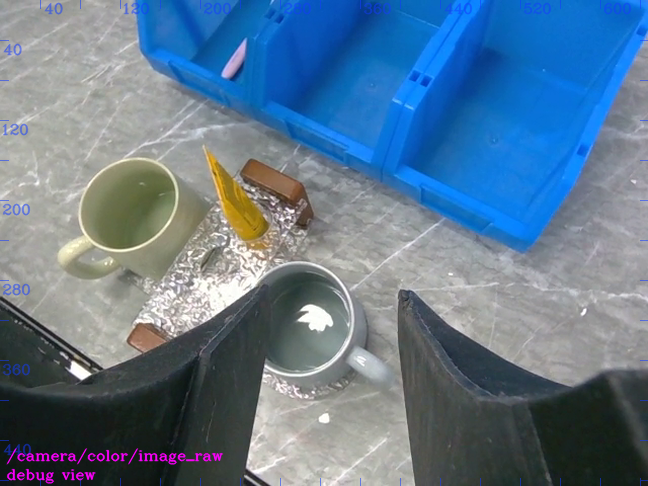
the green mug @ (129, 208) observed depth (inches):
17.7
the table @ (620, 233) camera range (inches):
16.6
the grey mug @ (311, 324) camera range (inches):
16.9
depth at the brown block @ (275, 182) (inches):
15.6
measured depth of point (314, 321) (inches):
16.9
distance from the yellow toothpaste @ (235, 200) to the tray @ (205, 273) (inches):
3.4
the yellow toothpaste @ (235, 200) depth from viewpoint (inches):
13.3
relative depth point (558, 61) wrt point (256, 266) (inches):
3.1
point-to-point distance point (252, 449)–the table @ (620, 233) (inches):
16.2
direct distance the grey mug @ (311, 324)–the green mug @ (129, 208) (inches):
8.5
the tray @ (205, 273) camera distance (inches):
15.3
